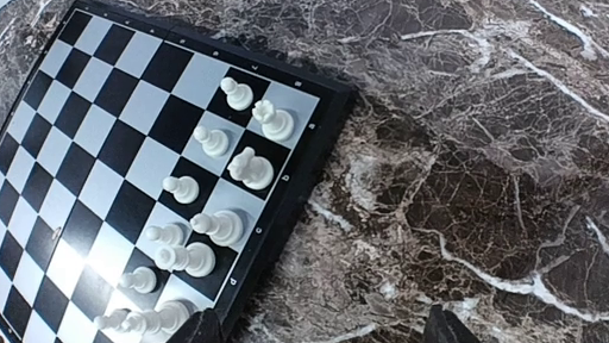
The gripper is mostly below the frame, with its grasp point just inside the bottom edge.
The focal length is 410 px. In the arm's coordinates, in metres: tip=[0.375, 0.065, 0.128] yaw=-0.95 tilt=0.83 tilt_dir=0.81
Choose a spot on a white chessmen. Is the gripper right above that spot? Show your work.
White chessmen: at (277, 124)
Where the gripper would land: (367, 303)
Error right in the picture ≈ -0.043 m
Error up in the picture ≈ 0.095 m
Picture right, in the arm's axes = (cos(yaw), sin(yaw)) = (cos(-0.95), sin(-0.95)) = (0.582, -0.813)
Picture up, in the arm's axes = (-sin(yaw), cos(yaw)) = (0.813, 0.582)
Move = error right × picture right + error up × picture up = -0.043 × (0.582, -0.813) + 0.095 × (0.813, 0.582) = (0.052, 0.090) m
Target = tip + move = (0.375, 0.065) + (0.052, 0.090) = (0.427, 0.155) m
Distance to move = √(0.052² + 0.090²) = 0.104 m
Lined up (within 0.02 m)? 0.104 ≥ 0.02, so no
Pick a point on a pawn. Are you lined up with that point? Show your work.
Pawn: at (184, 189)
Where the gripper would land: (367, 303)
Error right in the picture ≈ -0.097 m
Error up in the picture ≈ 0.060 m
Picture right, in the arm's axes = (cos(yaw), sin(yaw)) = (cos(-0.95), sin(-0.95)) = (0.582, -0.813)
Picture up, in the arm's axes = (-sin(yaw), cos(yaw)) = (0.813, 0.582)
Move = error right × picture right + error up × picture up = -0.097 × (0.582, -0.813) + 0.060 × (0.813, 0.582) = (-0.008, 0.114) m
Target = tip + move = (0.375, 0.065) + (-0.008, 0.114) = (0.367, 0.179) m
Distance to move = √((-0.008)² + 0.114²) = 0.114 m
Lined up (within 0.02 m)? 0.114 ≥ 0.02, so no
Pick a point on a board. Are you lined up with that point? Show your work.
Board: at (119, 89)
Where the gripper would land: (367, 303)
Error right in the picture ≈ -0.169 m
Error up in the picture ≈ 0.135 m
Picture right, in the arm's axes = (cos(yaw), sin(yaw)) = (cos(-0.95), sin(-0.95)) = (0.582, -0.813)
Picture up, in the arm's axes = (-sin(yaw), cos(yaw)) = (0.813, 0.582)
Move = error right × picture right + error up × picture up = -0.169 × (0.582, -0.813) + 0.135 × (0.813, 0.582) = (0.011, 0.216) m
Target = tip + move = (0.375, 0.065) + (0.011, 0.216) = (0.386, 0.281) m
Distance to move = √(0.011² + 0.216²) = 0.216 m
Lined up (within 0.02 m)? 0.216 ≥ 0.02, so no
